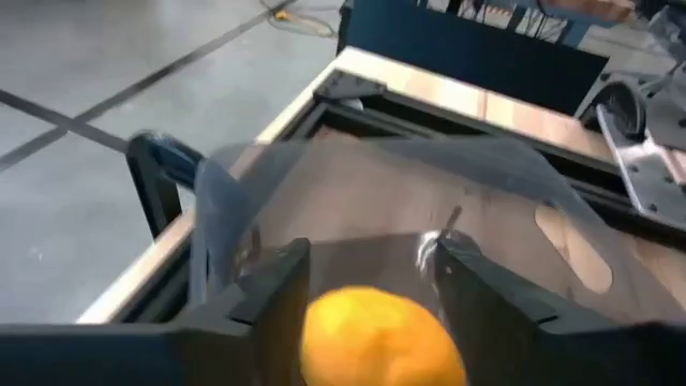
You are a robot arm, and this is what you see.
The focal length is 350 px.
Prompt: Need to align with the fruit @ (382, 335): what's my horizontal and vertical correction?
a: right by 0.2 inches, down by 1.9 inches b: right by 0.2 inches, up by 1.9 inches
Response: a

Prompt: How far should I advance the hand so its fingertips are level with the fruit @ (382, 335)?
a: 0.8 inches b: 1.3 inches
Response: a

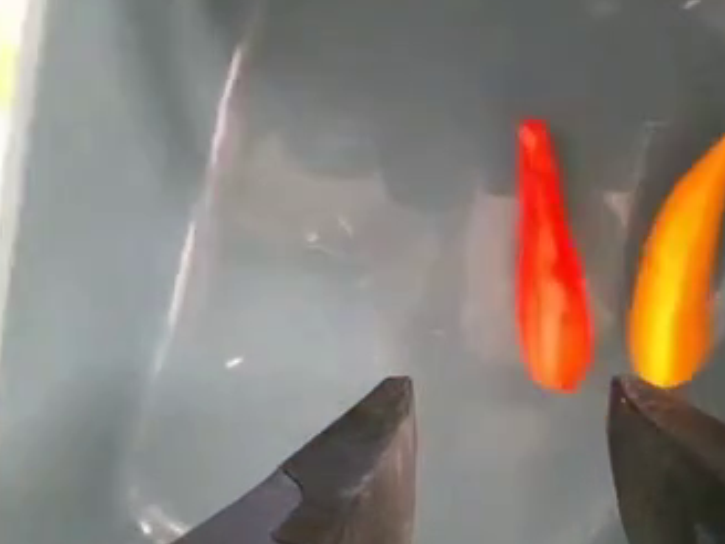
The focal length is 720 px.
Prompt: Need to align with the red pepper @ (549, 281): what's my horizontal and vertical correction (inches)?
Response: right by 0.3 inches, up by 0.3 inches

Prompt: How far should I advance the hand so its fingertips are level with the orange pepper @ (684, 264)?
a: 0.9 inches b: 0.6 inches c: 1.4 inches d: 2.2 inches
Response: c

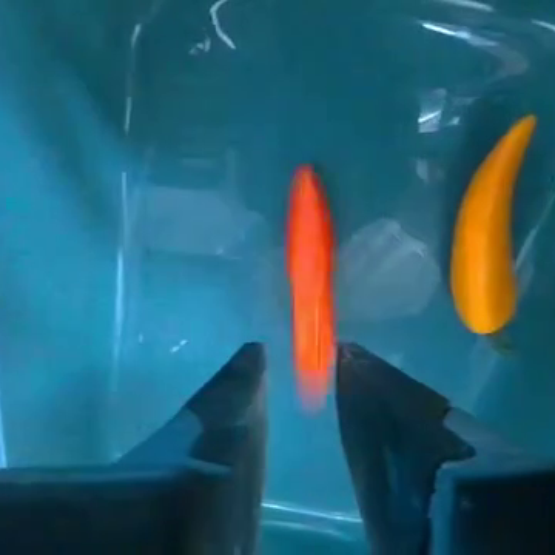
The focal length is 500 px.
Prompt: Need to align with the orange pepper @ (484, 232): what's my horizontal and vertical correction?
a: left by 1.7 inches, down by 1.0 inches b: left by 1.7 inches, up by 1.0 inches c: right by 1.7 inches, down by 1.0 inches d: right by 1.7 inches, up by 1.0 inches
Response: d

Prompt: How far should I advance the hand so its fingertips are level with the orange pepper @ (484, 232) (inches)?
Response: 0.7 inches

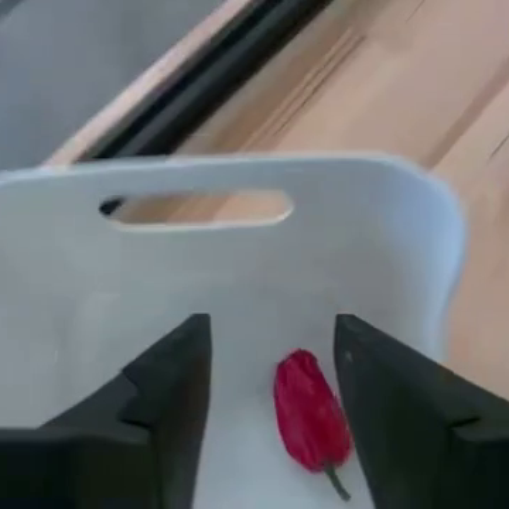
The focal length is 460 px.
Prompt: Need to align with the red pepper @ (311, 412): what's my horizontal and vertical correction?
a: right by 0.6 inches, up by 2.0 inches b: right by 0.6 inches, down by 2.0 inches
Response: b

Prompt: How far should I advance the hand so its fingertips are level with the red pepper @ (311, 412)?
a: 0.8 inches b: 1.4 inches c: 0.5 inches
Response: b

